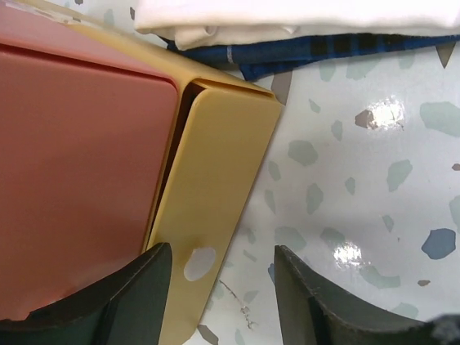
is the cloth at (195, 24) left of the jaws
Yes
3.6cm forward along the gripper axis — would that still leave it short of the cloth at (195, 24)?
Yes
